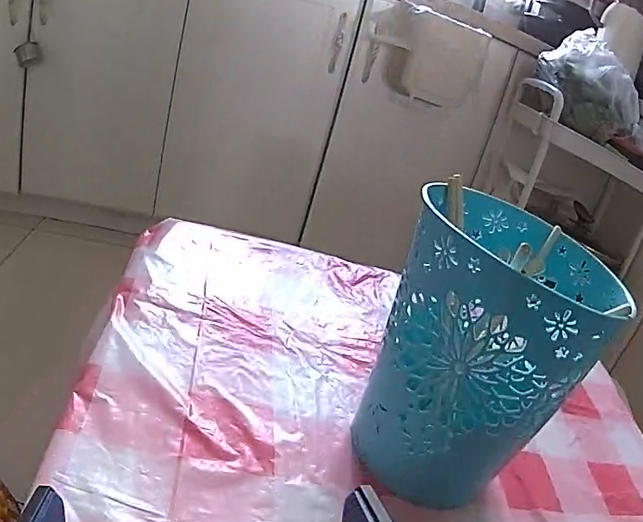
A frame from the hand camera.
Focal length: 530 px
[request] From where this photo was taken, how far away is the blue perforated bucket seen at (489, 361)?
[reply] 9.4 inches
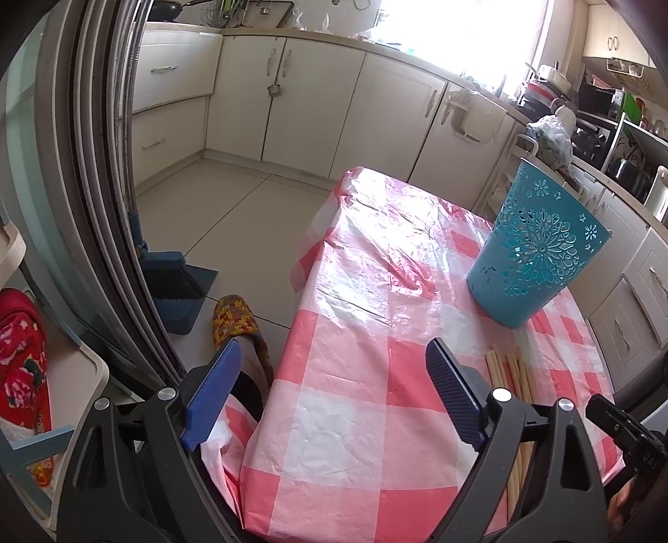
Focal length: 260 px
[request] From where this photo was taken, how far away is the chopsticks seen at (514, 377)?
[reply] 7.2 inches
